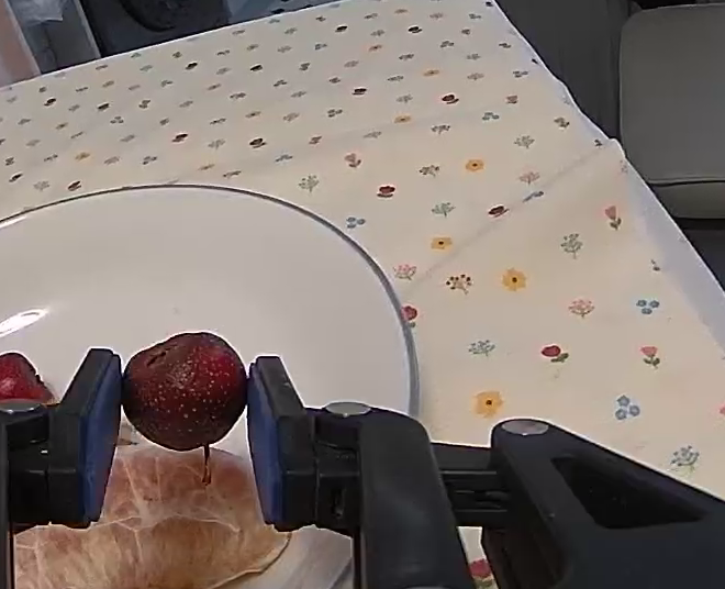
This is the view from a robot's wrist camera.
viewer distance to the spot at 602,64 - 113.0cm.
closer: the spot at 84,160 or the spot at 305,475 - The spot at 305,475.
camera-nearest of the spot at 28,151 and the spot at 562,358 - The spot at 562,358.
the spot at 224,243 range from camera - 26.2cm.
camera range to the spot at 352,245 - 23.2cm.
